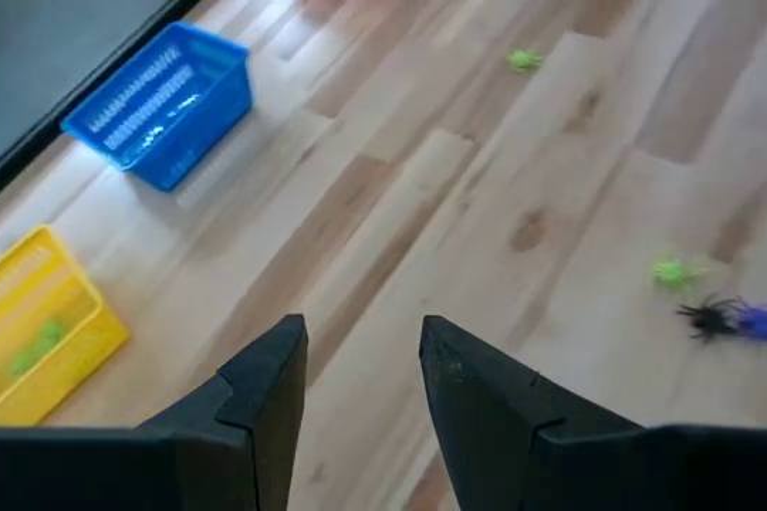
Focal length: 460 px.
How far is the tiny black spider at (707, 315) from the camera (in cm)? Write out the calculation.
Actual size ≈ 2.4 cm
Opposite edges: (703, 299), (715, 339)
Apparent size = √((715 - 703)² + (339 - 299)²) = 42 px
Depth = focal length × actual size / apparent size = 460 × 2.4 / 42 = 26.3 cm
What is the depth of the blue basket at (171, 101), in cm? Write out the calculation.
Actual size ≈ 16.3 cm
Opposite edges: (113, 160), (227, 41)
Apparent size = √((227 - 113)² + (160 - 41)²) = 165 px
Depth = focal length × actual size / apparent size = 460 × 16.3 / 165 = 45.4 cm
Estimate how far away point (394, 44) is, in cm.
44.6
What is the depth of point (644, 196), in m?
0.314
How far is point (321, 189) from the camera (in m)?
0.384
